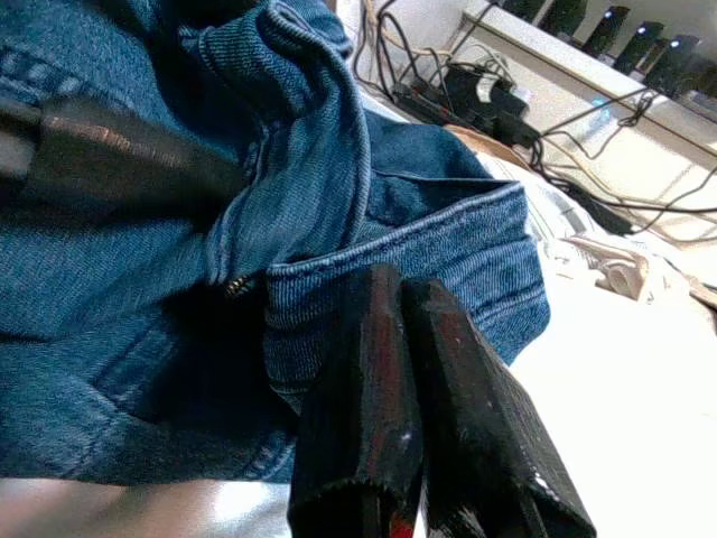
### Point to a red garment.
not found

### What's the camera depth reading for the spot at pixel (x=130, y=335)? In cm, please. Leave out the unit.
11.9

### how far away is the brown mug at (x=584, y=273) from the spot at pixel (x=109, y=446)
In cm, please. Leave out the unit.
brown mug not found

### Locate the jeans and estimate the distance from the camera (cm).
(x=392, y=241), 11.3cm

